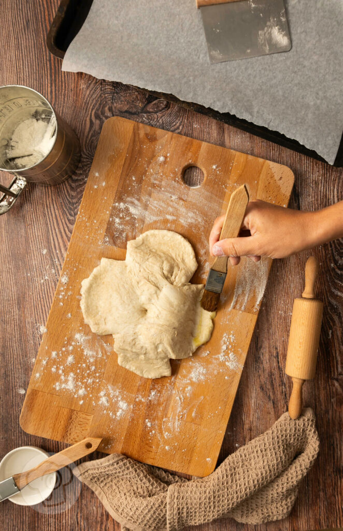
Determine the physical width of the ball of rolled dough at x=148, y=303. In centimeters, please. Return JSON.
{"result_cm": 17.6}
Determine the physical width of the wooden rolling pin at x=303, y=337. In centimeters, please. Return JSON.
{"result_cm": 3.2}
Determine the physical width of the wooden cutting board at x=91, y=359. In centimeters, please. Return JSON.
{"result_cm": 26.7}
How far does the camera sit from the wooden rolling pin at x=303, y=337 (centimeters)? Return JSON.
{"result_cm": 49.2}
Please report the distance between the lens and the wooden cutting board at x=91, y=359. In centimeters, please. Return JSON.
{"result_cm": 52.3}
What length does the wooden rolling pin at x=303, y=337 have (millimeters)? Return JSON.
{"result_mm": 191}
